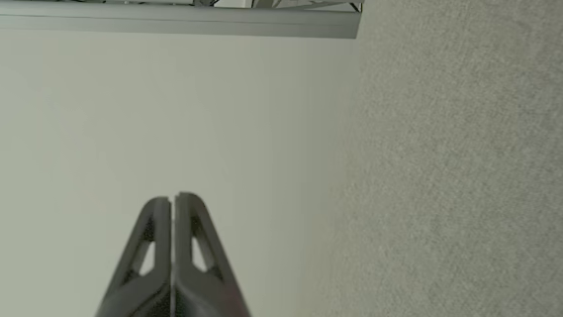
> How far into the scene is the spot at pixel x=522, y=161, counting from the camera?
A) 21.7 centimetres B) 43.4 centimetres C) 86.9 centimetres D) 173.9 centimetres
A)
> Checking: how far is the spot at pixel x=360, y=304 from my camera right now?
A) 17.2 centimetres B) 79.0 centimetres C) 36.8 centimetres
C)
> What is the depth value of the spot at pixel x=111, y=228?
A) 443.5 centimetres B) 144.1 centimetres C) 252.8 centimetres D) 82.2 centimetres
D)
> what is distance of the spot at pixel x=118, y=213 to the camera
A) 56.8 centimetres B) 81.2 centimetres C) 39.7 centimetres
B)
> Of the spot at pixel x=361, y=277 and the spot at pixel x=67, y=131, which sits deeper in the scene?
A) the spot at pixel x=67, y=131 B) the spot at pixel x=361, y=277
A)
> How much distance separates the camera from the spot at pixel x=253, y=241?
A) 143.1 centimetres B) 230.6 centimetres C) 88.8 centimetres
C)
> Any idea how far the spot at pixel x=360, y=304 is from the spot at pixel x=361, y=277?
1.9 centimetres.
